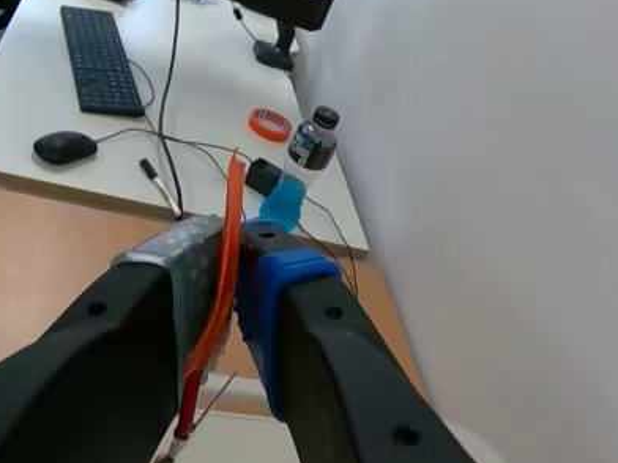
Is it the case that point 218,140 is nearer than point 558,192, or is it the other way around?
point 558,192

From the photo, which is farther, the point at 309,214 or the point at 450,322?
the point at 309,214

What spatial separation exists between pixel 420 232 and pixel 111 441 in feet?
3.103

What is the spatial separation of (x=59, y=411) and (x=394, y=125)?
3.643ft

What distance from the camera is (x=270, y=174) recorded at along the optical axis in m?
1.058

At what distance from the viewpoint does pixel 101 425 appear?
3.23 inches

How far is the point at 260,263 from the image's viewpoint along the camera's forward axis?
0.107m

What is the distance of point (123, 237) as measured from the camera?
88.4cm

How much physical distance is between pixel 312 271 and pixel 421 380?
2.816 feet

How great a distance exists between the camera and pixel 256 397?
508mm

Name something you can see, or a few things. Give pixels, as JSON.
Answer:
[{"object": "orange handle", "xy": [234, 216]}]

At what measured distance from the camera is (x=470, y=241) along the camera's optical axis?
88.5 centimetres

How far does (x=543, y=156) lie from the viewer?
790 mm

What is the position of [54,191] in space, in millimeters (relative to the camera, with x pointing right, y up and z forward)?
(-376, 59, 899)

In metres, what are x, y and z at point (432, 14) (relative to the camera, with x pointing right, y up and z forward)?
(0.220, 0.386, 1.100)

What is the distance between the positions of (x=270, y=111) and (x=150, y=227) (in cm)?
48.0

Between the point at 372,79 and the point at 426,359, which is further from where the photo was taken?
the point at 372,79

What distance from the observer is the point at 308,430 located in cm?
8.9
